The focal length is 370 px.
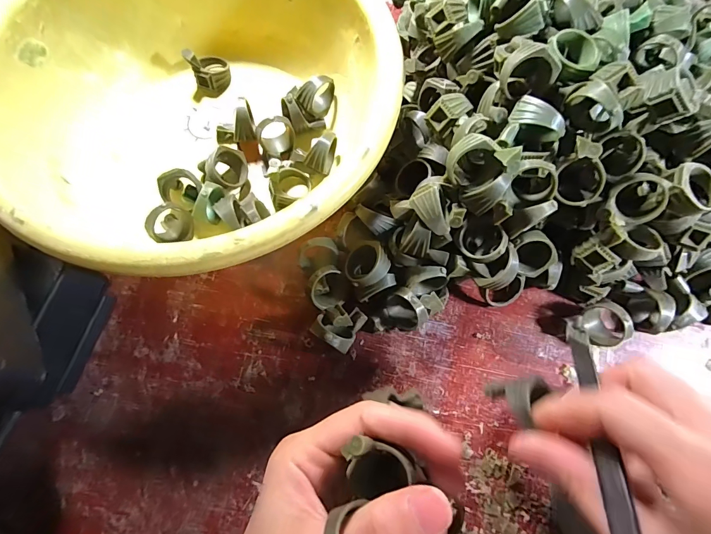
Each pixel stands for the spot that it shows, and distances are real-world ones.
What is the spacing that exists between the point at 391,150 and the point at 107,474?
0.248 metres

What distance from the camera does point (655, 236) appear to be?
0.206m

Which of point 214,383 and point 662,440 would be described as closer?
point 662,440

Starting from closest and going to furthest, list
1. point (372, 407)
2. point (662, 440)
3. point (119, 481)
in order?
point (662, 440) < point (372, 407) < point (119, 481)

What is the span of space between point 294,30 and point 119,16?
11.8 cm

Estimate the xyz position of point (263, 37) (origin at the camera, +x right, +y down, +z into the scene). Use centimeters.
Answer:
(-7.1, -17.7, 28.2)

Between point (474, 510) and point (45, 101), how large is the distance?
352mm

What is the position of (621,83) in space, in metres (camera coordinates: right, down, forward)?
(0.133, -0.092, 0.183)

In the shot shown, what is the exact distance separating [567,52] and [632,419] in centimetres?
19.8

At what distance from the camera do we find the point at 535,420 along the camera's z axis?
0.152m

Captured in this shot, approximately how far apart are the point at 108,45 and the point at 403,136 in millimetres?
216

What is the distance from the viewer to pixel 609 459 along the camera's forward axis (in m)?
0.135

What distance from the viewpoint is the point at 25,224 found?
0.163 m

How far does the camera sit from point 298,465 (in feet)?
0.504

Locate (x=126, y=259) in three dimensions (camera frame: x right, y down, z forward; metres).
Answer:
(-0.099, -0.003, 0.158)

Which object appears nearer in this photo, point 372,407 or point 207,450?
point 372,407

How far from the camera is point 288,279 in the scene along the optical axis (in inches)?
9.39

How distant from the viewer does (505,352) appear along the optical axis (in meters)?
0.226

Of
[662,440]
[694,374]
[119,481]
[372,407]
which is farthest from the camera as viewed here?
[694,374]

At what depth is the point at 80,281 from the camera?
0.657ft

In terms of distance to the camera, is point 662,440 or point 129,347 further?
point 129,347

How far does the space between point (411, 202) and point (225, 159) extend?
0.436 feet

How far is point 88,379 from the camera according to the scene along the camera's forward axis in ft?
0.709
